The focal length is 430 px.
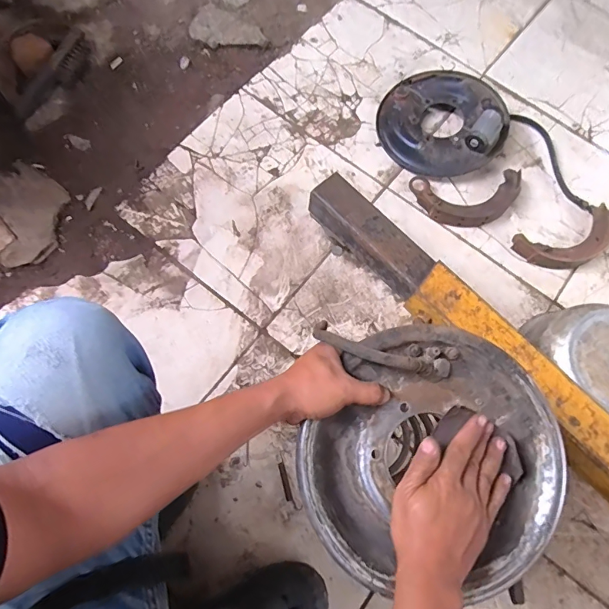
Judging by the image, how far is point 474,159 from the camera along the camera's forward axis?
88.9cm

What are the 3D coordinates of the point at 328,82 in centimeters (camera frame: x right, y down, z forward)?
(5.5, -51.0, 98.8)

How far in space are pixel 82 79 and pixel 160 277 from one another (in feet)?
1.578

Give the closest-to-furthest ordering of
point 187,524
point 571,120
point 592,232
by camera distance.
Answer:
point 187,524
point 592,232
point 571,120

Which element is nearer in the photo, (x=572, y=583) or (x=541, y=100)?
(x=572, y=583)

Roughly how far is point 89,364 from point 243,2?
1013 millimetres

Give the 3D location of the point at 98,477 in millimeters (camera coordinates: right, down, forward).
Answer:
(-153, 128, 318)

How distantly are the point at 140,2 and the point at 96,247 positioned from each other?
0.639m

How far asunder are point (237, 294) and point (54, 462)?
1.713 feet

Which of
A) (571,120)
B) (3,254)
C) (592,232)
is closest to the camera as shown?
(3,254)

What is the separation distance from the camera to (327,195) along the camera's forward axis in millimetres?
703

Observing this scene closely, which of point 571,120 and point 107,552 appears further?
point 571,120

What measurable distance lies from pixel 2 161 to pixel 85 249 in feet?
1.030

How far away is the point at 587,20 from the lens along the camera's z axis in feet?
3.503

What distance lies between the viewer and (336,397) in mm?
422

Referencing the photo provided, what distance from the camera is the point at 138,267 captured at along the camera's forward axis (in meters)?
0.818

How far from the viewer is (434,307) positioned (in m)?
0.652

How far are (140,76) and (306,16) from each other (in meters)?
0.423

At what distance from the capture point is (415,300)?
66.7cm

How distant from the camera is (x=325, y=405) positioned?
42.2 cm

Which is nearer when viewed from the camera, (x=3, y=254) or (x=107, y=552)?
(x=107, y=552)

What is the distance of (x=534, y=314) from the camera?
2.735 ft

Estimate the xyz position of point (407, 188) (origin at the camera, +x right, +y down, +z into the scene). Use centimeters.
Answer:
(21.8, -24.5, 90.6)
